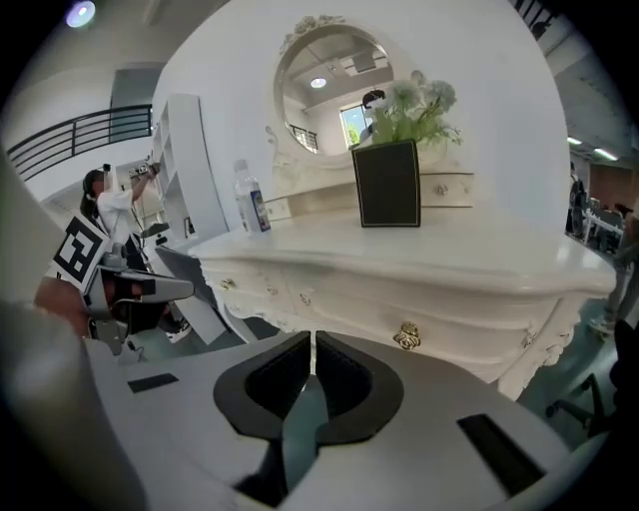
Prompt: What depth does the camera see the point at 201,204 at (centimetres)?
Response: 89.6 centimetres

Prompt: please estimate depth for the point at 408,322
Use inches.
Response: 5.8 inches

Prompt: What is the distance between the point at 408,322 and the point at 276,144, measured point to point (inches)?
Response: 29.0 inches

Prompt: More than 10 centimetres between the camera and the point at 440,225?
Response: Yes

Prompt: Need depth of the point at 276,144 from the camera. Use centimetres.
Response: 55.0 centimetres

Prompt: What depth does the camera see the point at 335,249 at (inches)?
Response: 7.3 inches

